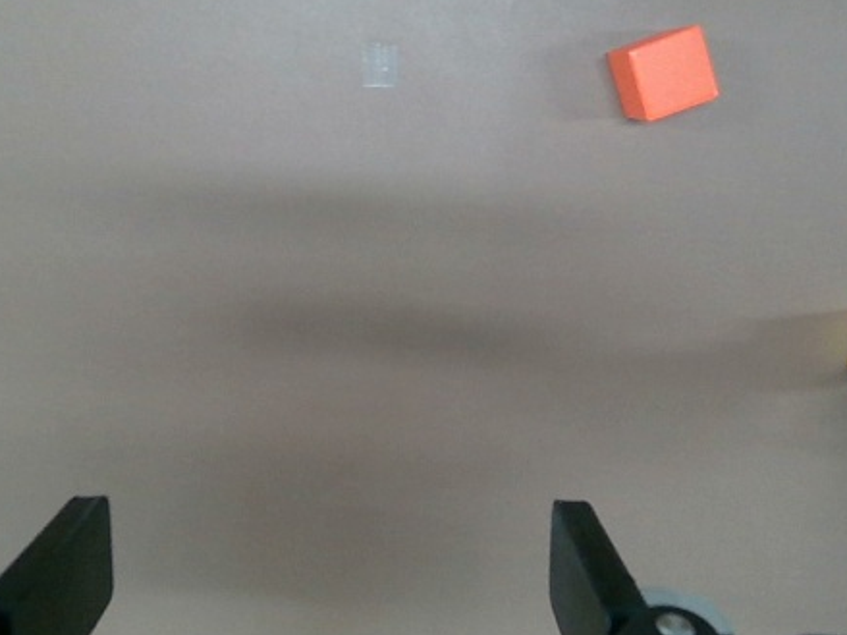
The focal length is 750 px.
how far should the hand go to the side and up or down to be in front of the orange-red cube near (664, 72)
In m, please.
right: 0.20, up: 0.14
Along the approach vector, what's the offset from the TCP to the orange-red cube near (664, 72), in m? Leave out the unit.
0.34
